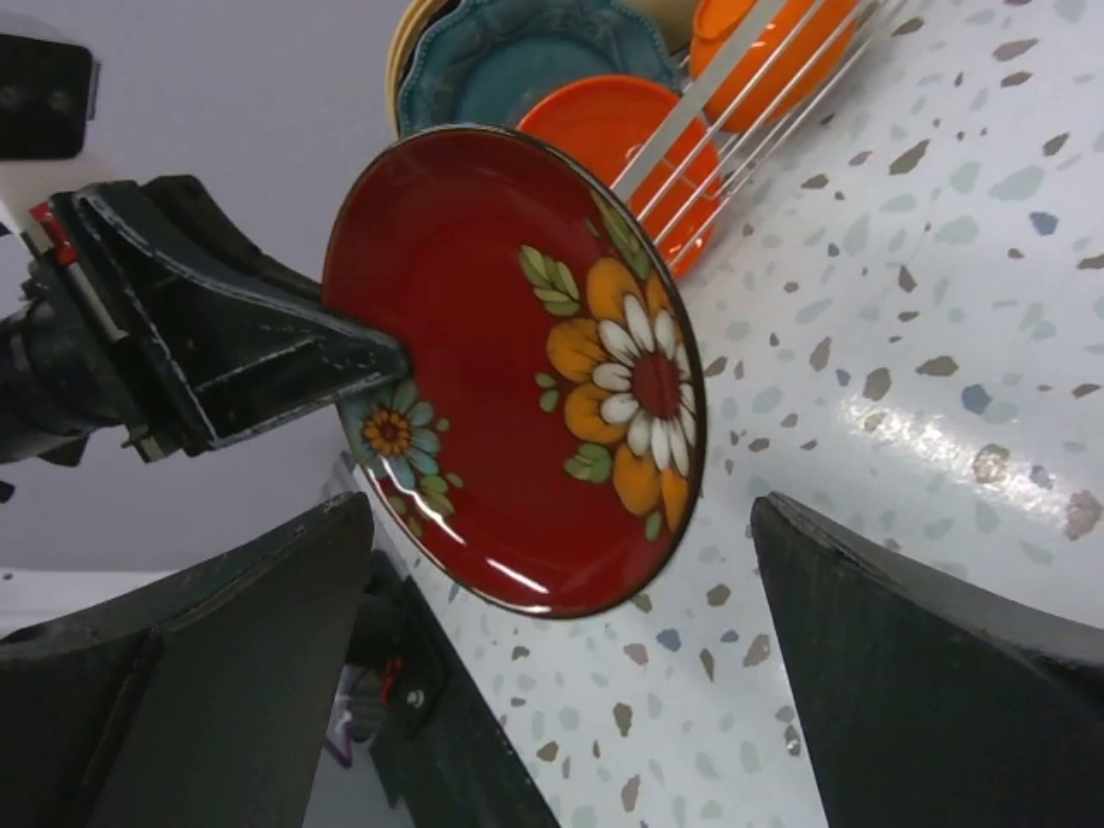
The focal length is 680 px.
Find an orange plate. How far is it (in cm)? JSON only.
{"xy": [599, 119], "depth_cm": 42.9}
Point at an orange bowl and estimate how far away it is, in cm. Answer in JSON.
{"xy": [796, 56], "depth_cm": 40.4}
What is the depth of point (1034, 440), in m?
0.295
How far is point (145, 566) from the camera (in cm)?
77.4
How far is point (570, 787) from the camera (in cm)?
42.1
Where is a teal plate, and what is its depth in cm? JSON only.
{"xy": [489, 61], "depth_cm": 45.9}
